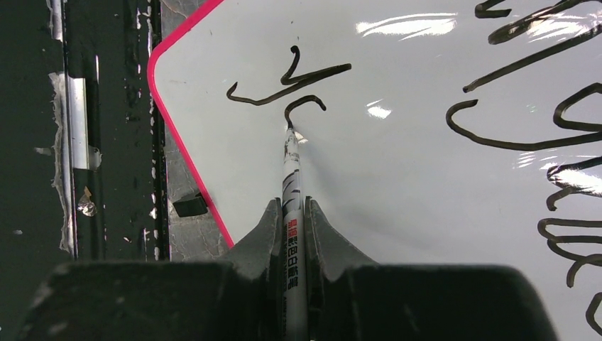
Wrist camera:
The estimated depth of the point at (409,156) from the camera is 0.157 meters.
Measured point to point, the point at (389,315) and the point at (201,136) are 0.206 meters apart.
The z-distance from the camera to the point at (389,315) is 0.031 meters.
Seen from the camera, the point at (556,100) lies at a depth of 0.124 meters.
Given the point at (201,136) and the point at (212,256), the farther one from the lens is the point at (212,256).
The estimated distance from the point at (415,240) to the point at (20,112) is 0.287 meters.
